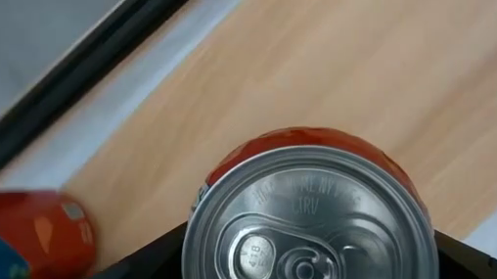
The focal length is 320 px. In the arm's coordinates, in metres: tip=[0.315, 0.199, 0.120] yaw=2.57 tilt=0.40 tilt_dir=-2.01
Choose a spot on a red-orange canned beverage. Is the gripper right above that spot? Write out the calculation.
Red-orange canned beverage: pixel (310, 256)
Where the gripper would land: (291, 231)
Error right in the picture ≈ 0.004 m
Error up in the picture ≈ -0.002 m
Picture right, in the arm's axes = (cos(yaw), sin(yaw)) = (cos(2.57), sin(2.57)) = (-0.841, 0.541)
Picture up, in the arm's axes = (-sin(yaw), cos(yaw)) = (-0.541, -0.841)
Move = error right × picture right + error up × picture up = 0.004 × (-0.841, 0.541) + (-0.002) × (-0.541, -0.841) = (-0.002, 0.004) m
Goal = tip + move = (0.315, 0.199) + (-0.002, 0.004) = (0.313, 0.203) m
Distance to move = √((-0.002)² + 0.004²) = 0.004 m
Lined up (within 0.02 m)? 0.004 < 0.02, so yes
